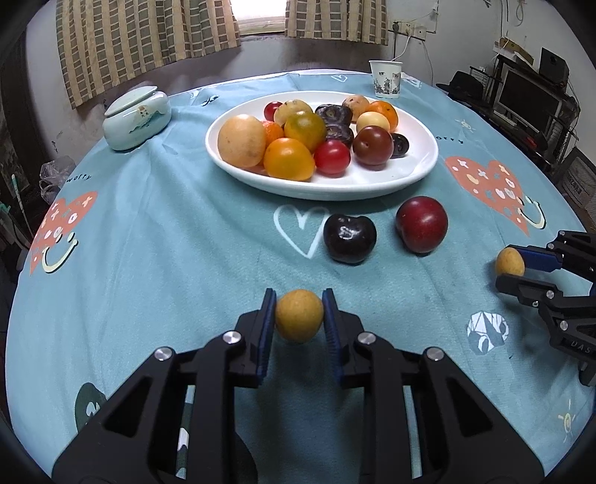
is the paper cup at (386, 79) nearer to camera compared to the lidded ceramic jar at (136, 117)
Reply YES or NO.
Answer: NO
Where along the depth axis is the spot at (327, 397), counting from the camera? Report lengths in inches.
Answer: 3.8 inches
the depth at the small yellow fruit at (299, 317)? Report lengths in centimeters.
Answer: 10.2 centimeters
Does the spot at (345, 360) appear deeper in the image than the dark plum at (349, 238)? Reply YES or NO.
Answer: NO
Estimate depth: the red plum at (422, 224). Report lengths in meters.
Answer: 0.135 meters
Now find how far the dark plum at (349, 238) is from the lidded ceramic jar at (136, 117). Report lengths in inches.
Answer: 14.2 inches
